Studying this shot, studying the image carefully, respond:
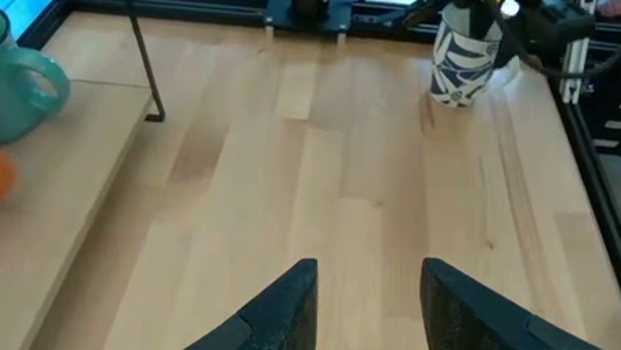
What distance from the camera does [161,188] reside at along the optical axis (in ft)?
1.571

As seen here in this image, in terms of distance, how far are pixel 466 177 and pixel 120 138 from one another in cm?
38.0

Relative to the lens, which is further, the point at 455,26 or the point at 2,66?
the point at 455,26

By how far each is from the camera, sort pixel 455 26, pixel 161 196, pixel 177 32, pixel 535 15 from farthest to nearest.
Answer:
pixel 177 32
pixel 455 26
pixel 161 196
pixel 535 15

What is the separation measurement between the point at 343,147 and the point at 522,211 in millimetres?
213

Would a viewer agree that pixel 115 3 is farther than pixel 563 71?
Yes

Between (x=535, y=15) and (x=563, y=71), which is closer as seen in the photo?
(x=535, y=15)

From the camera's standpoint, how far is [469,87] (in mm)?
549

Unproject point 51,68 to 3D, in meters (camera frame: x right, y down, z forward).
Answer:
(-0.247, -0.100, 0.432)

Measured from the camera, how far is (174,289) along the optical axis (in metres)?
0.403

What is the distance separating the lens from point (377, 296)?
40.4cm

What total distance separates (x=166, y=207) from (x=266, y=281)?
5.37 inches

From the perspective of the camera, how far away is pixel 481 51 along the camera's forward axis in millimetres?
506

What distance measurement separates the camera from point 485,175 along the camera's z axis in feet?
1.661

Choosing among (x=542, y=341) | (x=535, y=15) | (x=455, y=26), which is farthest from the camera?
(x=455, y=26)

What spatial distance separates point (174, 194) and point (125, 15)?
36.8cm

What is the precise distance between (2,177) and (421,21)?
1.832 feet

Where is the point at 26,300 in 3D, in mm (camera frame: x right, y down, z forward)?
(-223, 99, 347)

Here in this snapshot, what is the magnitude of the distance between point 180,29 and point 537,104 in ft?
1.718

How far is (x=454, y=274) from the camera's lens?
0.304 feet

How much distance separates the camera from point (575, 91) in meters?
0.598

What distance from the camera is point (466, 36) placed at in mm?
502

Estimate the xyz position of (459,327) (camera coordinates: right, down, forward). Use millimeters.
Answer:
(27, 28, 78)
